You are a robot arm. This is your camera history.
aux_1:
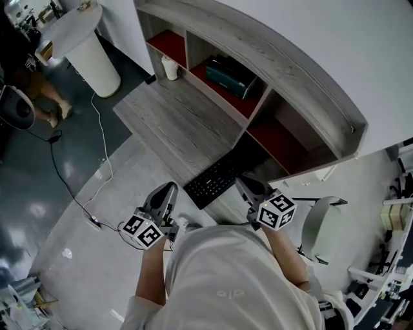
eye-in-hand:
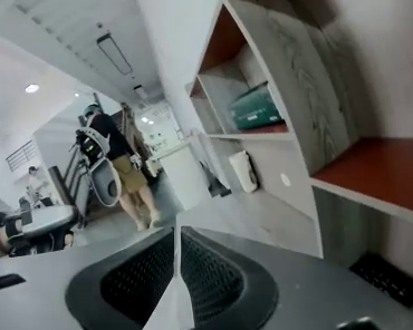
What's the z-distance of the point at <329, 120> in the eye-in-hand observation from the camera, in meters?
From the look of it, the point at <329, 120> in the eye-in-hand observation is 0.225 meters from the camera.
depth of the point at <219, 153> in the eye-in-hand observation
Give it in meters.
The distance from the camera to the point at <219, 153> in the eye-in-hand observation is 0.867 meters.
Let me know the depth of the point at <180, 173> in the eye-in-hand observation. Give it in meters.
The estimated depth of the point at <180, 173> in the eye-in-hand observation from the camera is 1.566 meters.
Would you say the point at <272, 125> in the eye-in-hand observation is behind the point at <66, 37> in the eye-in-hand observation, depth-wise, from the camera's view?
No.
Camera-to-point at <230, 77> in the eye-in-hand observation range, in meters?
The camera is separated from the point at <230, 77> in the eye-in-hand observation by 0.496 meters.
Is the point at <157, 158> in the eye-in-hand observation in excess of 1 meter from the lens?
Yes.
